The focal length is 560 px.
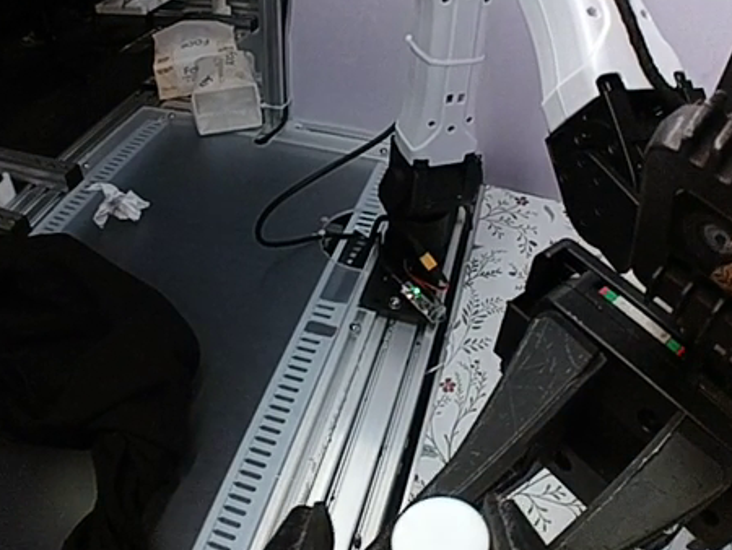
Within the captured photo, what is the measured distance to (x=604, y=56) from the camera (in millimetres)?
225

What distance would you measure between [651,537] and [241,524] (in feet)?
1.15

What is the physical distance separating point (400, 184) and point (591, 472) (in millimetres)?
366

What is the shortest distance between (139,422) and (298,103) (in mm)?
527

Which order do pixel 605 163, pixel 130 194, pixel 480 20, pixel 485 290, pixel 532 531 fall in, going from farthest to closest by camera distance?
pixel 130 194 → pixel 485 290 → pixel 480 20 → pixel 605 163 → pixel 532 531

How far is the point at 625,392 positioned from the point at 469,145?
0.36m

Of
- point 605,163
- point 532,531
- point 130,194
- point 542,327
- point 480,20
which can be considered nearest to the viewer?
point 532,531

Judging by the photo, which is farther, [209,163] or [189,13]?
[189,13]

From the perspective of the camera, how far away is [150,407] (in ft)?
1.28

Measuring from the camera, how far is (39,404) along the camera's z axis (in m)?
0.41

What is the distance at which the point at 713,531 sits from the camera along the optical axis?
0.13 meters

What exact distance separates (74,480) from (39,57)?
3.25m

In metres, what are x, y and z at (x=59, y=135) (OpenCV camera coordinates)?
(-1.385, -0.602, 2.180)

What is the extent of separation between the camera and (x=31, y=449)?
411mm

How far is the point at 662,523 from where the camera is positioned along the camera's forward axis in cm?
10.4

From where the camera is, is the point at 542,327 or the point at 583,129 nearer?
the point at 542,327

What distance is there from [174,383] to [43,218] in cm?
36.9

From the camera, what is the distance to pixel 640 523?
10.6 cm

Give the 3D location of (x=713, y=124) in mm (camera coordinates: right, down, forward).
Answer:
(54, -23, 73)

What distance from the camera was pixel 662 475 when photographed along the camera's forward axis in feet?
0.36

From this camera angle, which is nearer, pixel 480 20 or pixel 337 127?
pixel 480 20

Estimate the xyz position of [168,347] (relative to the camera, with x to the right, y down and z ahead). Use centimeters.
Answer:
(-16.0, 5.9, 42.8)

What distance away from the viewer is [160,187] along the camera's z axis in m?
0.67
